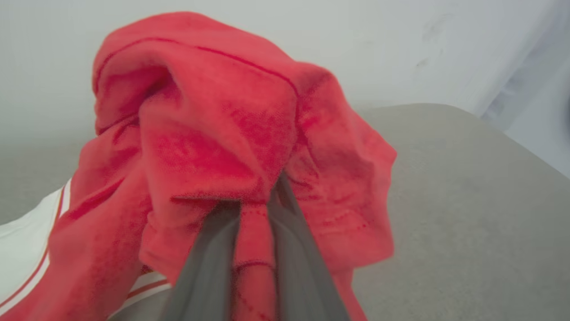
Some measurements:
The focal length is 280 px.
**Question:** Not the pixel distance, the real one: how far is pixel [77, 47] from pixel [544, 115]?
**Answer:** 1.315 m

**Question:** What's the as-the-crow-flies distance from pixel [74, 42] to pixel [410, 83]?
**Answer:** 0.757 m

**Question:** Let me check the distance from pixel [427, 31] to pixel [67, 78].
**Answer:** 0.749 m

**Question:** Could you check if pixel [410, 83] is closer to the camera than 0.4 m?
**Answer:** no

